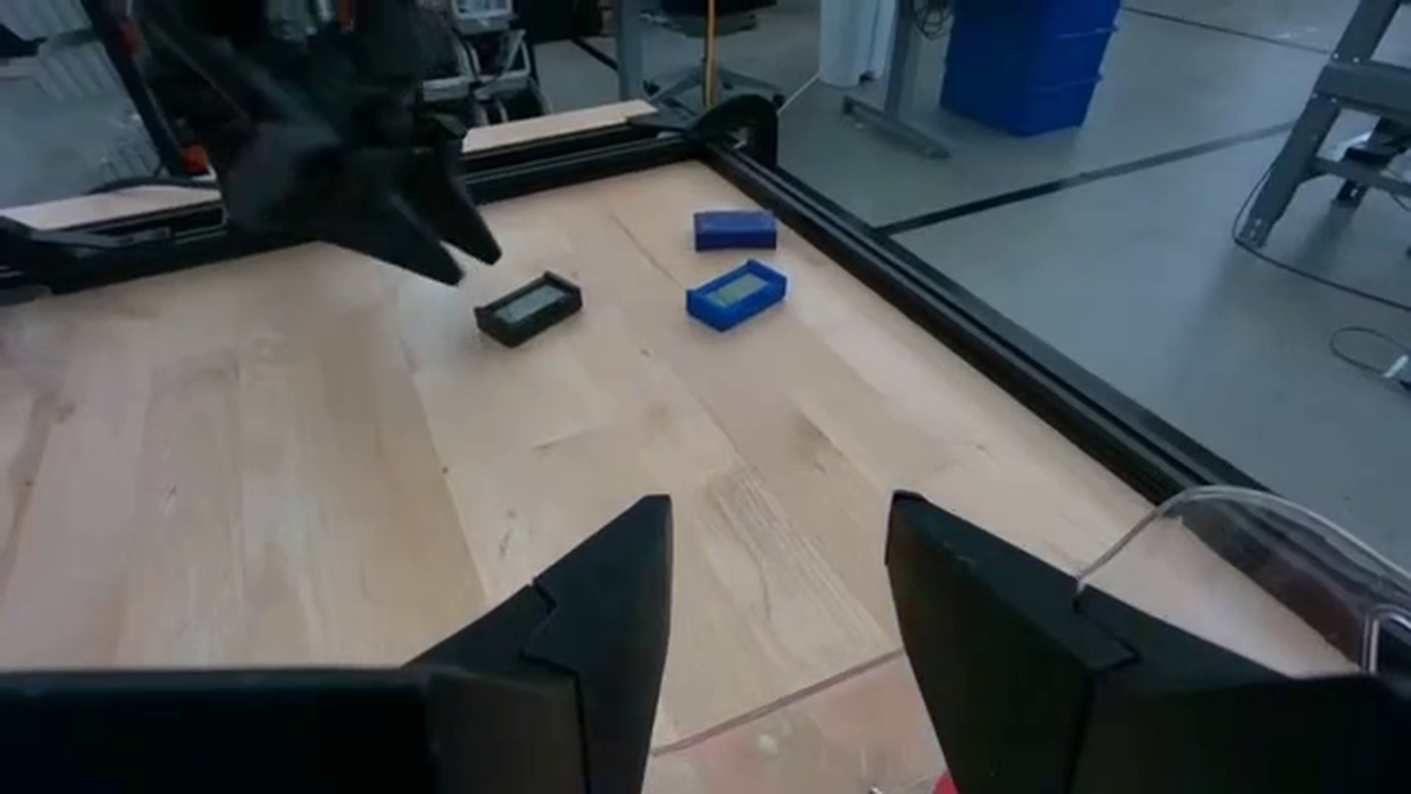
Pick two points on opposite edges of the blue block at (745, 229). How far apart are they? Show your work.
Physical size ≈ 5.8 cm
Opposite edges: (694, 231), (774, 228)
Size in pixels = √((774 − 694)² + (231 − 228)²) = 80 px
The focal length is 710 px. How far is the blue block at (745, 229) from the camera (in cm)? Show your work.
Distance from the camera = focal length × physical size ÷ size in pixels = 710 × 5.8 ÷ 80 = 51.5 cm
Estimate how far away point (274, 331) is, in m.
0.449
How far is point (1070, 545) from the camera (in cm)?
32.1
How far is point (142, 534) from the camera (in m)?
0.327
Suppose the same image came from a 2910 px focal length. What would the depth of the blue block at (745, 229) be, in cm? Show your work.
Distance from the camera = focal length × physical size ÷ size in pixels = 2910 × 5.8 ÷ 80 = 211.0 cm
